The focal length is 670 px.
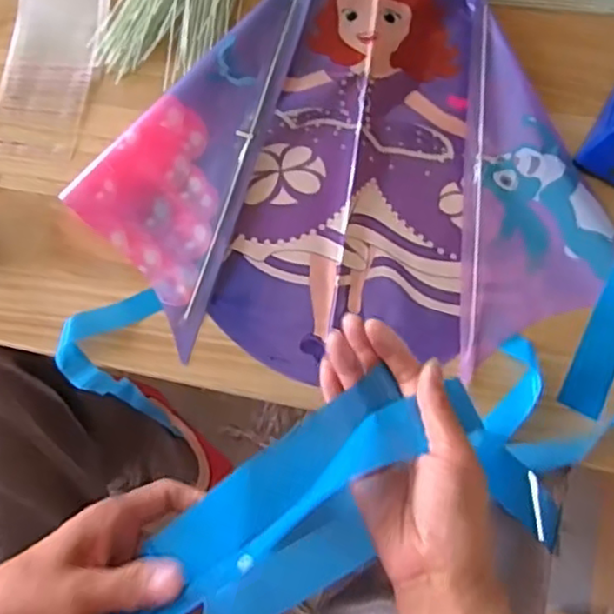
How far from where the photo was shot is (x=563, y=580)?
3.761ft

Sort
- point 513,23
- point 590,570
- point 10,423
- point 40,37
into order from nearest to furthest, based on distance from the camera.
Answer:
point 10,423
point 40,37
point 513,23
point 590,570

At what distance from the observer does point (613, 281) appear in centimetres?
65.0

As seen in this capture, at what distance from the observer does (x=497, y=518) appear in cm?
60.3

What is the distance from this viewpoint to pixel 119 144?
2.023 ft

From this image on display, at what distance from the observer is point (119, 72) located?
2.191 ft

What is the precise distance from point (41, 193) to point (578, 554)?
996mm

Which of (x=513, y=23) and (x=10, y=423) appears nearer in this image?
(x=10, y=423)

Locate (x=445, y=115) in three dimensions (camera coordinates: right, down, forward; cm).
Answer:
(13.8, -19.9, 68.0)

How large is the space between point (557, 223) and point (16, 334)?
0.53 m

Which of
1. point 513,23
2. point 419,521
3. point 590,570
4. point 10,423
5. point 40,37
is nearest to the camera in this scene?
point 419,521

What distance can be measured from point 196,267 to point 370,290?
0.16m

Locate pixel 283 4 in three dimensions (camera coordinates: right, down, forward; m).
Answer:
(-0.028, -0.321, 0.678)

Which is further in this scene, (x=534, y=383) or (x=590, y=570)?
(x=590, y=570)

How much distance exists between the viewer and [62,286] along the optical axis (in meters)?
0.62

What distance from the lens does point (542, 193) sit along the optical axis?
0.67 m

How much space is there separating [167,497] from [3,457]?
23.8cm

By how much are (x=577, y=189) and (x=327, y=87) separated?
0.869 ft

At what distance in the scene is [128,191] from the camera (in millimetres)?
613

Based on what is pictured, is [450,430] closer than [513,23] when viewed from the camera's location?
Yes

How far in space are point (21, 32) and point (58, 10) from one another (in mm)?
47

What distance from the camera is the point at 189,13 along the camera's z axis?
0.68 metres

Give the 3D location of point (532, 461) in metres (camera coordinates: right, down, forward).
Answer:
(0.188, 0.128, 0.602)
